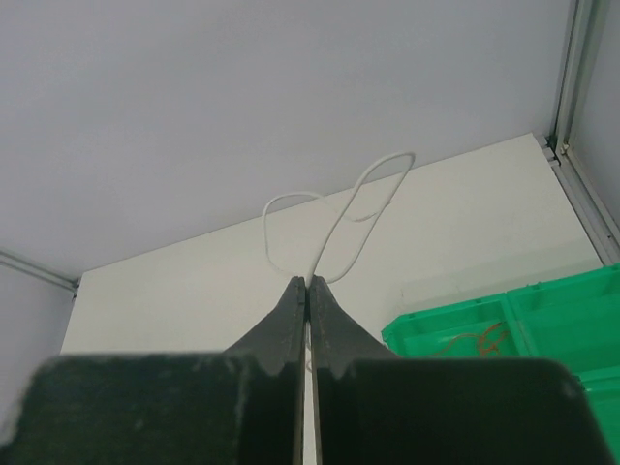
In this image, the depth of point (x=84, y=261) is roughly 0.95 m.
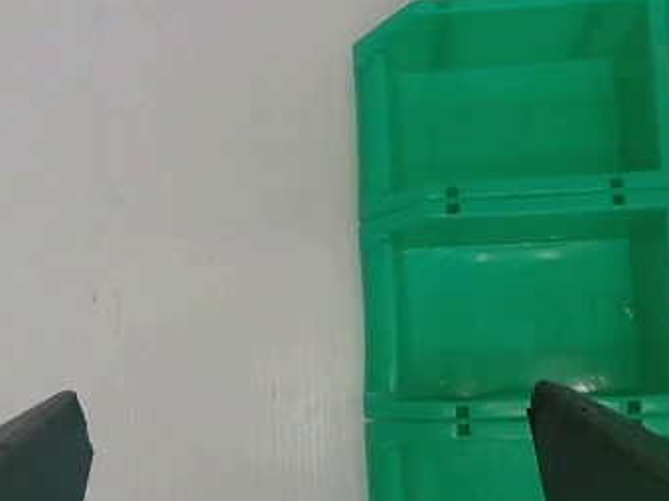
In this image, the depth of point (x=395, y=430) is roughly 0.43 m.
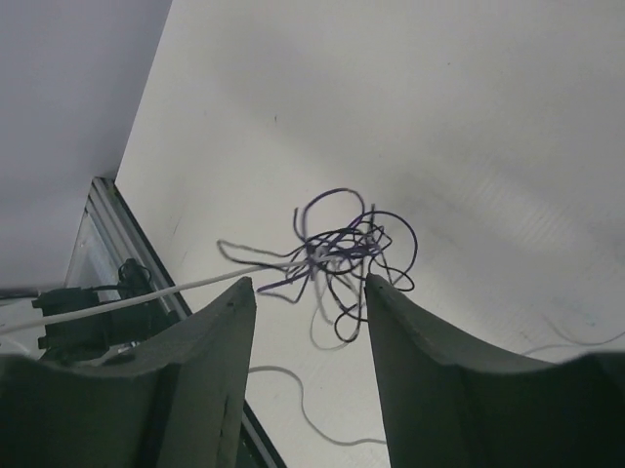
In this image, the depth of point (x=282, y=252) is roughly 0.39 m.
